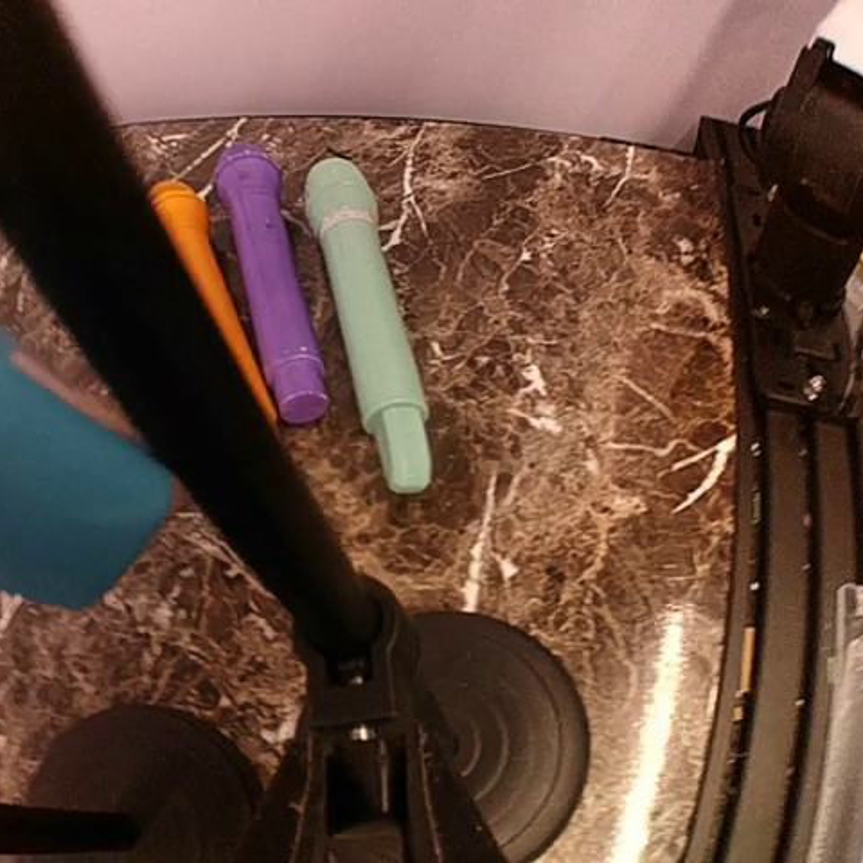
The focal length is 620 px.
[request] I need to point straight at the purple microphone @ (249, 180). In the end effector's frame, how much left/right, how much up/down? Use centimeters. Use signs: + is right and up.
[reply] -7.2, 8.5
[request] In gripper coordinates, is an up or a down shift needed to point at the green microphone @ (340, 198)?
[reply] up
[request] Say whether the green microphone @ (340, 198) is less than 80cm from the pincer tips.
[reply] yes
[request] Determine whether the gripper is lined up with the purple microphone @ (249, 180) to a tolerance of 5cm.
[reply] no
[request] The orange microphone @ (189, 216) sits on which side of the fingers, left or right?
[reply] left
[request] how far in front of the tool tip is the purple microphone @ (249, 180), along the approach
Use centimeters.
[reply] 35.5
